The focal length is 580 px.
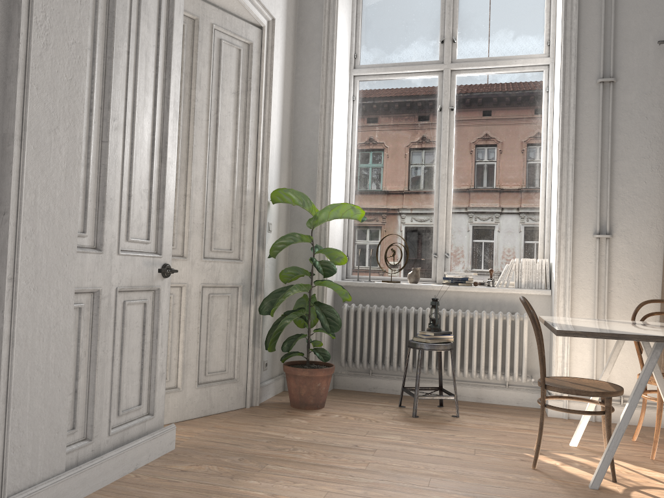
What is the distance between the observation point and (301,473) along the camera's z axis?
2.88 m

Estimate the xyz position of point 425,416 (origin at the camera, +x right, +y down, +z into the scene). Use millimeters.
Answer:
(671, 1173, 4148)

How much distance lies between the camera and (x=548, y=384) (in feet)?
10.2

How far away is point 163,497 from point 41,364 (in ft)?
2.61

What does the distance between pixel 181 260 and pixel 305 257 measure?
1.36 metres

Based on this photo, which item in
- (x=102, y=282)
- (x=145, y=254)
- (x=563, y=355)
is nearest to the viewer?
(x=102, y=282)

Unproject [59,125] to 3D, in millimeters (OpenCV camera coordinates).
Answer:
(-1098, -518, 2316)

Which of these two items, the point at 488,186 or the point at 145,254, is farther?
the point at 488,186

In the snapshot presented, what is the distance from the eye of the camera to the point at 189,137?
12.5ft

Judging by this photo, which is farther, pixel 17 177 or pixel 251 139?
pixel 251 139

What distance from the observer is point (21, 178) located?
2125 mm

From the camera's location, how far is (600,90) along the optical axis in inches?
168

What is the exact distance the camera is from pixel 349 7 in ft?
17.3

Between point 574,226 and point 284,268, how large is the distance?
2308 mm

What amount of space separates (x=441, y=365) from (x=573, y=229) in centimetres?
143

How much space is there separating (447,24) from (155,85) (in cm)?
306

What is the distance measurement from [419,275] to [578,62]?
2057 millimetres

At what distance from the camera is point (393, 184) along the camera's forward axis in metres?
5.21

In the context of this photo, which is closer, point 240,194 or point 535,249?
point 240,194

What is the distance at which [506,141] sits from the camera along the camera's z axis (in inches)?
195

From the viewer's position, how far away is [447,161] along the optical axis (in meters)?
5.06

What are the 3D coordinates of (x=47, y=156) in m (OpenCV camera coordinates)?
(-1.12, -0.38, 2.26)

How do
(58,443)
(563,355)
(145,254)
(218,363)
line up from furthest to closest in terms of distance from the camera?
(563,355) > (218,363) > (145,254) > (58,443)
